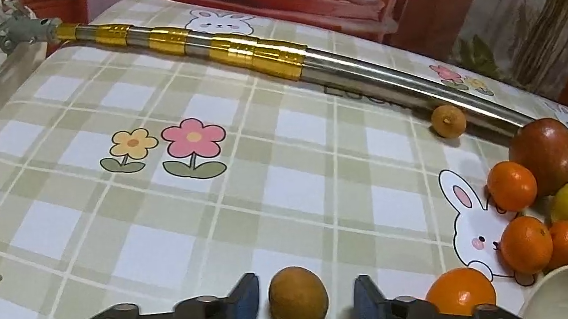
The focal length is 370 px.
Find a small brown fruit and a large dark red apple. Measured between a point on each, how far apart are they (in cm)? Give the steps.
Small brown fruit: pixel (297, 298), depth ≈ 14.0 cm
Large dark red apple: pixel (546, 156), depth ≈ 23.4 cm
Offset in the image plane ≈ 19.5 cm
Depth offset = 23.4 - 14.0 = 9.4 cm
Total distance = √(offset in the image plane² + depth offset²) = √(19.5² + 9.4²) = 21.6 cm
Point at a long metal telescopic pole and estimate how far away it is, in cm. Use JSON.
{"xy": [361, 68], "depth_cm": 28.7}
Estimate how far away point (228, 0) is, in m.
0.526
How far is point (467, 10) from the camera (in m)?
0.537
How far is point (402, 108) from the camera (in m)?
0.303
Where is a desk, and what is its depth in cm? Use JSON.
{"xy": [112, 207], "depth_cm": 18.1}
